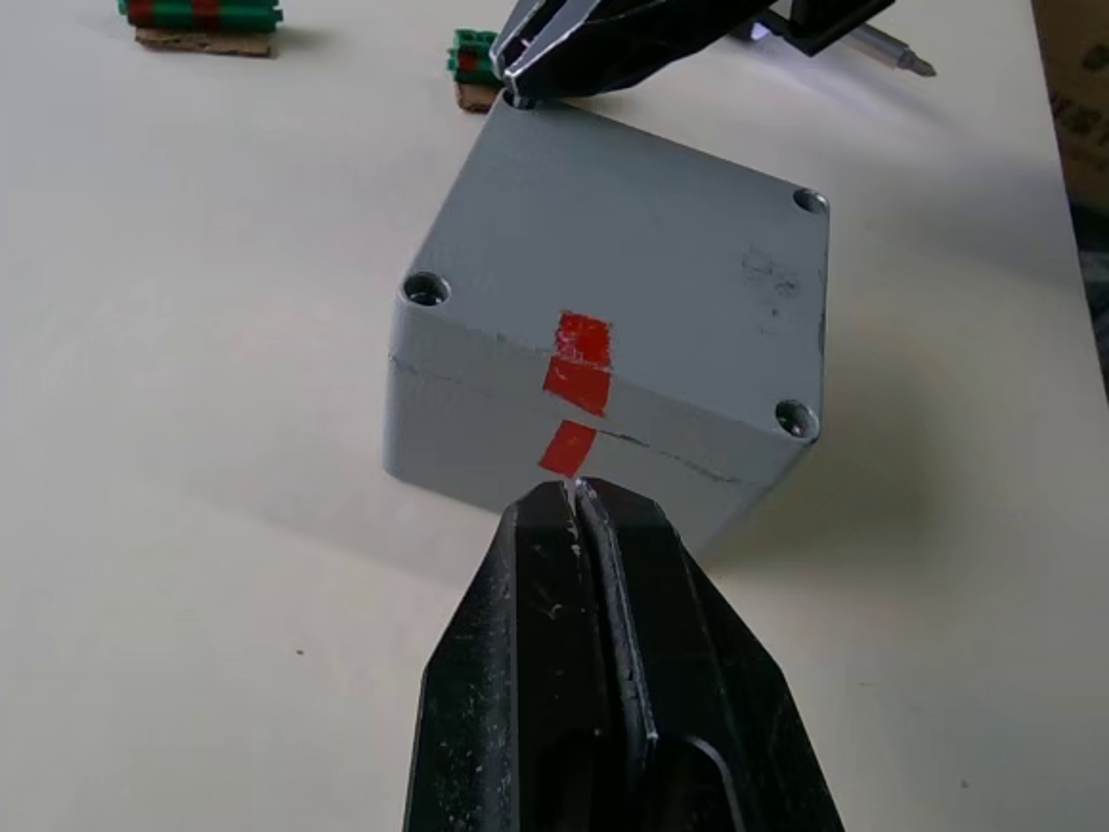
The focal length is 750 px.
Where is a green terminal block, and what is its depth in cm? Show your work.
Position in the image: (469, 64)
Edge pixels: (474, 31), (474, 83)
Size in the image = 83 − 31 = 52 px
Real size ≈ 1.6 cm
Distance from the camera = focal length × real size / size in the image = 750 × 1.6 / 52 = 23.1 cm
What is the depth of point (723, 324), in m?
0.141
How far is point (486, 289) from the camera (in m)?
0.134
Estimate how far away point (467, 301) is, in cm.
13.1
